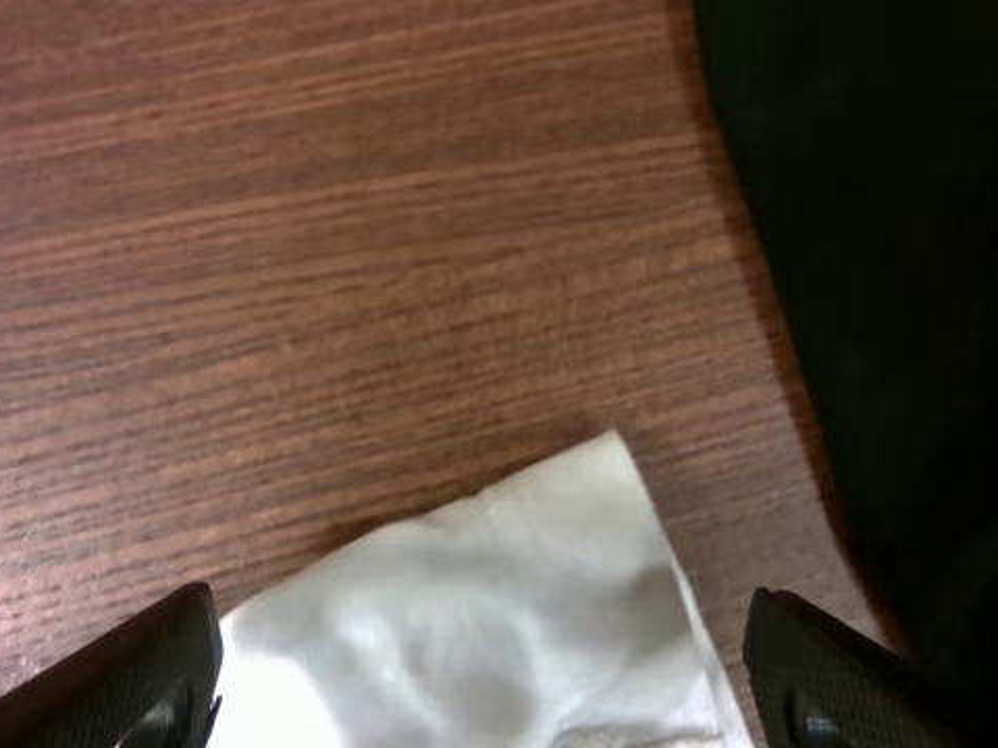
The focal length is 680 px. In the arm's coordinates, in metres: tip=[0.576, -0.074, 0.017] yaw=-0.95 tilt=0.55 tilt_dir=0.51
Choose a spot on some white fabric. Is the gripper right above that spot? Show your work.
White fabric: at (491, 626)
Where the gripper would land: (488, 592)
Gap right in the image ≈ 0.000 m
Gap up in the image ≈ -0.005 m
Image right, in the arm's axes = (cos(yaw), sin(yaw)) = (cos(-0.95), sin(-0.95)) = (0.582, -0.813)
Image up, in the arm's axes = (-sin(yaw), cos(yaw)) = (0.813, 0.582)
Move = gap right · image right + gap up · image up = 0.000 · (0.582, -0.813) + (-0.005) · (0.813, 0.582) = (-0.004, -0.003) m
New position = tip + move = (0.576, -0.074) + (-0.004, -0.003) = (0.572, -0.077) m
Distance to move = √((-0.004)² + (-0.003)²) = 0.005 m
Lined up (within 0.02 m)? 0.005 < 0.02, so yes
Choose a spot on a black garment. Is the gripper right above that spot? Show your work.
Black garment: at (944, 127)
Where the gripper would land: (488, 592)
Gap right in the image ≈ 0.085 m
Gap up in the image ≈ 0.085 m
Image right, in the arm's axes = (cos(yaw), sin(yaw)) = (cos(-0.95), sin(-0.95)) = (0.582, -0.813)
Image up, in the arm's axes = (-sin(yaw), cos(yaw)) = (0.813, 0.582)
Move = gap right · image right + gap up · image up = 0.085 · (0.582, -0.813) + 0.085 · (0.813, 0.582) = (0.119, -0.020) m
New position = tip + move = (0.576, -0.074) + (0.119, -0.020) = (0.695, -0.094) m
Distance to move = √(0.119² + (-0.020)²) = 0.121 m
Lined up (within 0.02 m)? 0.121 ≥ 0.02, so no
